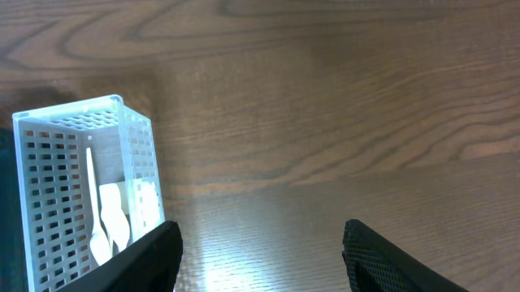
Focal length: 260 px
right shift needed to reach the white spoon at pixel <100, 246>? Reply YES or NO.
NO

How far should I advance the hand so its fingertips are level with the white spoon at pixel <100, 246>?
185mm

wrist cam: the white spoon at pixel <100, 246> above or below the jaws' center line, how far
195mm down

